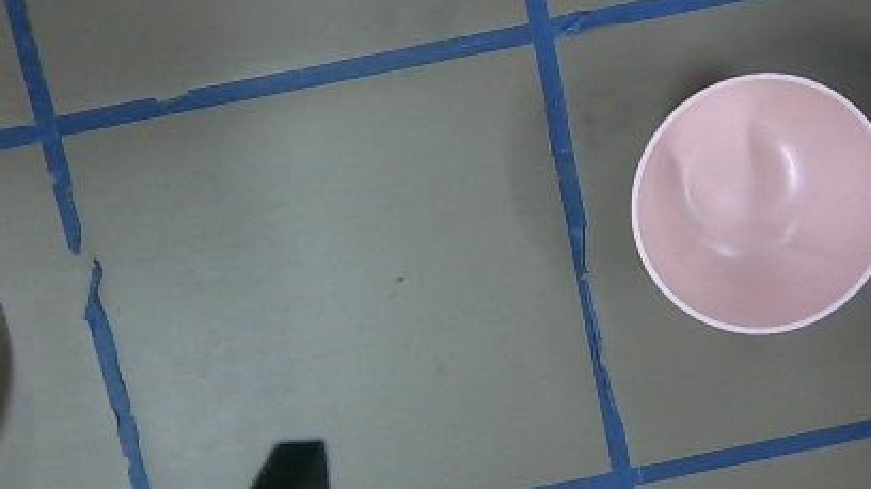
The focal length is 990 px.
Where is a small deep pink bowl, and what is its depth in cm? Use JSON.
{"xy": [763, 188], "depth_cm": 49.2}
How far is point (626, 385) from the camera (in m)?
0.509
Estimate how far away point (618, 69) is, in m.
0.485
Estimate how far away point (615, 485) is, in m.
0.517
